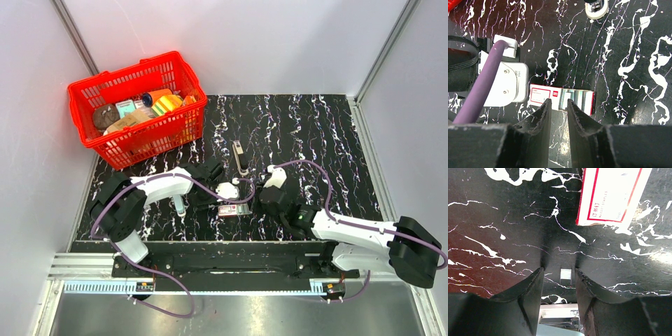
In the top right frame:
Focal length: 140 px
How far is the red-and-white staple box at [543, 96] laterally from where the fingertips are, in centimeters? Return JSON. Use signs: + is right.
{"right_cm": -3.1}
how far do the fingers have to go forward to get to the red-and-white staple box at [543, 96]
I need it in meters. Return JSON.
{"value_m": 0.065}
